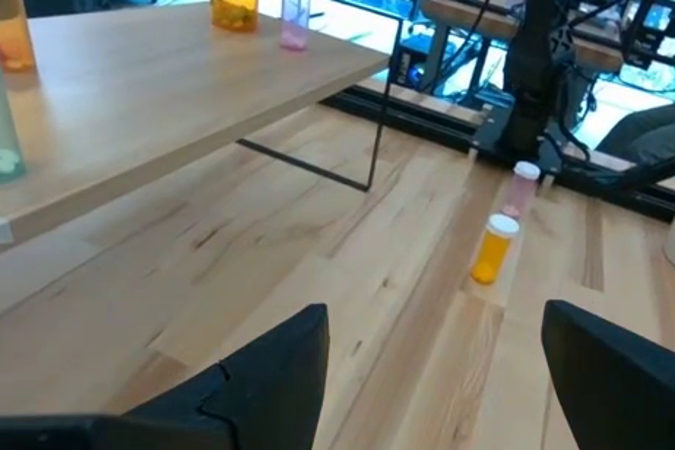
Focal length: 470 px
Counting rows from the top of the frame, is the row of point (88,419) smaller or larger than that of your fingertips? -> larger
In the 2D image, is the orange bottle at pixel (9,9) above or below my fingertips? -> above
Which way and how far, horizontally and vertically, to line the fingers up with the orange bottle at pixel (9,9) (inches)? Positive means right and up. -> (-8.1, +3.3)
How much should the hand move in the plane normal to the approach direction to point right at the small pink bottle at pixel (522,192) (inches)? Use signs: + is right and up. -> (+5.3, -2.9)
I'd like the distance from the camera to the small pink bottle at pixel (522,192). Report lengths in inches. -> 20.8
